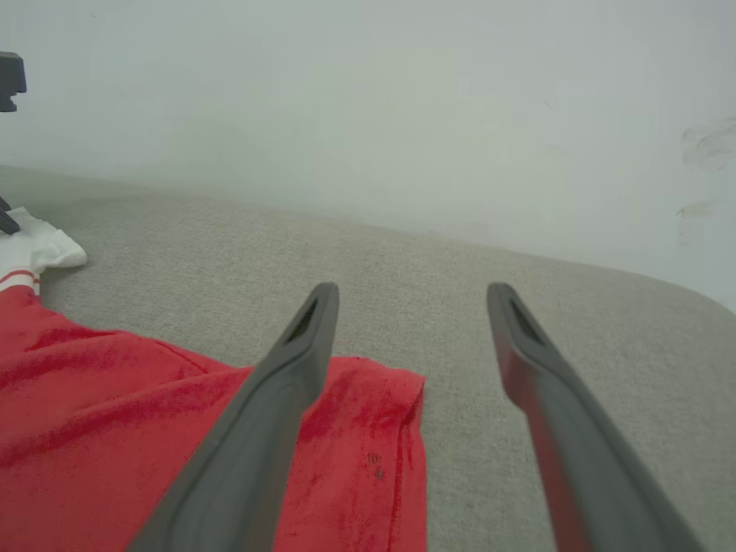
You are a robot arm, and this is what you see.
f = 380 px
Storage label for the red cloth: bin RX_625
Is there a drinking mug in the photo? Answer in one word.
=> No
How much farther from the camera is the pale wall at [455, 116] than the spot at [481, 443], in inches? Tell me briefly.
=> The pale wall at [455, 116] is 10.9 inches farther back.
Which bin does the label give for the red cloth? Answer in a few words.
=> Bin RX_625
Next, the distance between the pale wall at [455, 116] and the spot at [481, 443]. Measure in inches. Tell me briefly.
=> Somewhere around 16.2 inches.
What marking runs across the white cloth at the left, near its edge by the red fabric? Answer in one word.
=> Stripes
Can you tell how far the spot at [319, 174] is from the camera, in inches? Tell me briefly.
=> Roughly 22.6 inches.
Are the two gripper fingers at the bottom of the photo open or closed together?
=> The gripper fingers are open, with a gap between them.
